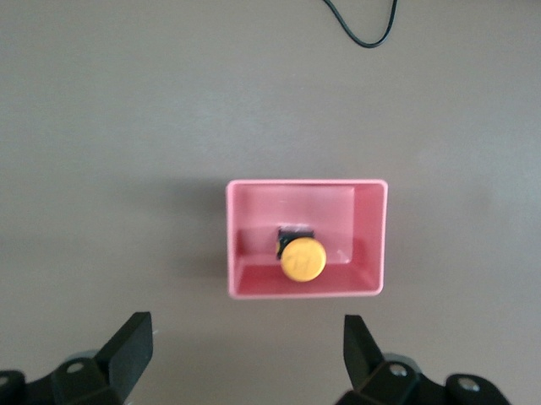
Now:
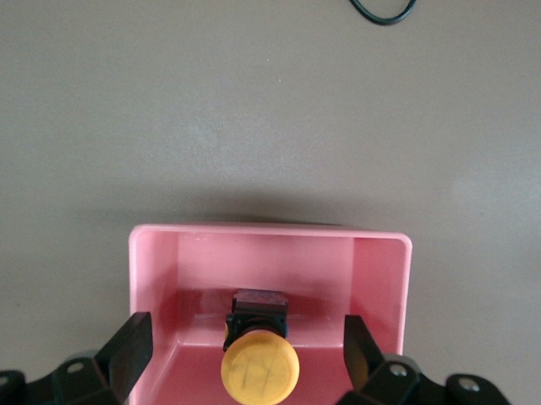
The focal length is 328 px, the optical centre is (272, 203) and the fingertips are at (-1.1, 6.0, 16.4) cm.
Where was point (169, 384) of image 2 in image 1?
[244, 281]
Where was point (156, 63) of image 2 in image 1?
[221, 79]
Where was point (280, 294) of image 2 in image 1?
[308, 226]
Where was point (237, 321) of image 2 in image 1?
[285, 240]
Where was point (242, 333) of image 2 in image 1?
[290, 242]
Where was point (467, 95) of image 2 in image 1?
[426, 92]
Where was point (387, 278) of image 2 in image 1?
[373, 210]
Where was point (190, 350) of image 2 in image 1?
[252, 266]
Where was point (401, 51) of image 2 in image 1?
[381, 65]
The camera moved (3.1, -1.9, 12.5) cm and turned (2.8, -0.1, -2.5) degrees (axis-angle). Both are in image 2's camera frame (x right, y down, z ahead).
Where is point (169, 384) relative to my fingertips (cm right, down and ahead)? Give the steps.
Match in image 1: (244, 281)
Lens distortion: small
Corrected for the turn = (244, 281) rotated by (-2.8, 0.1, 2.5) degrees = (240, 297)
Shift in y = 297 - 384 = -87 px
Pixels from centre = 297 - 203 = 94 px
Depth = (focal length * move down - pixels from centre * move ahead) / shift = (328 * (-1.9) - 94 * 12.5) / (-87) = (-623.2 - 1175) / (-87) = -1798.2 / (-87) = 20.7 cm
Right of the camera = (x - centre x) * depth / focal length = (169 - 272) * 20.7 / 328 = -6.5 cm
Down from the camera = (y - centre y) * depth / focal length = (384 - 203) * 20.7 / 328 = 11.4 cm
Offset = (right, down, depth) - fingertips = (-6.5, 11.4, 20.7) - (-1.1, 6.0, 16.4) = (-5.4, 5.4, 4.3) cm
Between the fingers? no
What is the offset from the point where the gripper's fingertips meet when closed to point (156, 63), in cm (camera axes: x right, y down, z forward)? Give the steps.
Match in image 1: (221, 79)
Lens distortion: small
Corrected for the turn = (221, 79) rotated by (-2.8, 0.1, 2.5) degrees = (227, 95)
Shift in x = 227 - 156 = 71 px
Pixels from centre = 227 - 272 = -45 px
Depth = (focal length * move right - pixels from centre * move ahead) / shift = (328 * 3.1 - (-45) * 12.5) / 71 = (1016.8 - (-562.5)) / 71 = 1579.3 / 71 = 22.2 cm
Right of the camera = (x - centre x) * depth / focal length = (156 - 272) * 22.2 / 328 = -7.9 cm
Down from the camera = (y - centre y) * depth / focal length = (63 - 203) * 22.2 / 328 = -9.5 cm
Offset = (right, down, depth) - fingertips = (-7.9, -9.5, 22.2) - (-1.1, 6.0, 16.4) = (-6.8, -15.5, 5.8) cm
Between the fingers? no
